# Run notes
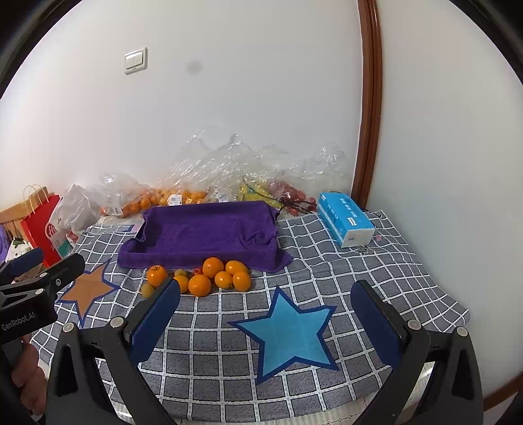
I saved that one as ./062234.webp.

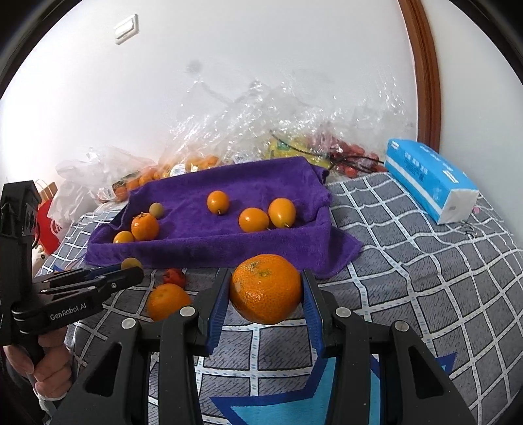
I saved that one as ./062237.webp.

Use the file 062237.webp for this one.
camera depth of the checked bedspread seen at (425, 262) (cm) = 14
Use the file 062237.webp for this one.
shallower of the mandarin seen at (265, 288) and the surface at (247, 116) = mandarin seen at (265, 288)
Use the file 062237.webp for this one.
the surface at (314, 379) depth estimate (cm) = 10
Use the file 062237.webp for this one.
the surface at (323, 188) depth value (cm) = 23
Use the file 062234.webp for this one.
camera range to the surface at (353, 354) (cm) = 23
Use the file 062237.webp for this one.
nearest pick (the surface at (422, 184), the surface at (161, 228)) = surface at (422, 184)
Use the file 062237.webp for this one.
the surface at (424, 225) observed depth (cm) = 19
